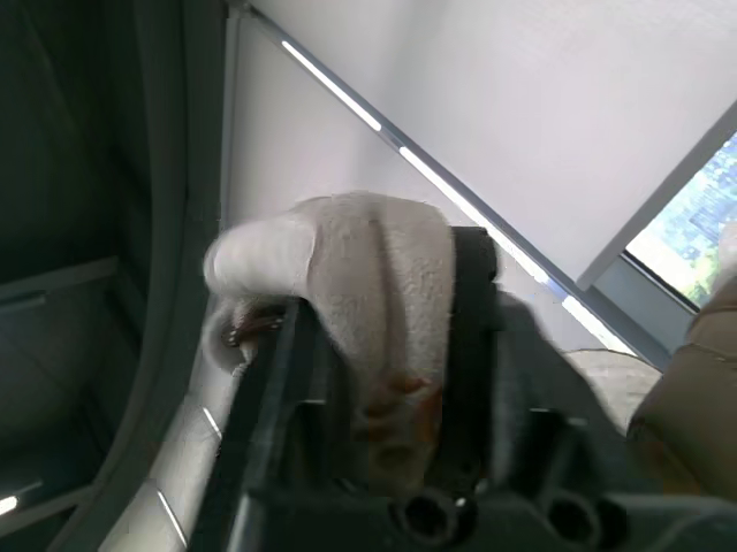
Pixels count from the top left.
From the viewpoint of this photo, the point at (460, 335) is seven centimetres away.
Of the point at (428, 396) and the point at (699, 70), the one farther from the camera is the point at (699, 70).
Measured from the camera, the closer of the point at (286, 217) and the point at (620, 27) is the point at (286, 217).
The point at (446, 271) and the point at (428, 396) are two centimetres apart.
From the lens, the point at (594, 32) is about seventy-three centimetres away.
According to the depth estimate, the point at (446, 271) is seven centimetres from the camera.
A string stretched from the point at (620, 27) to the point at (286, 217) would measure eighty-four centimetres.
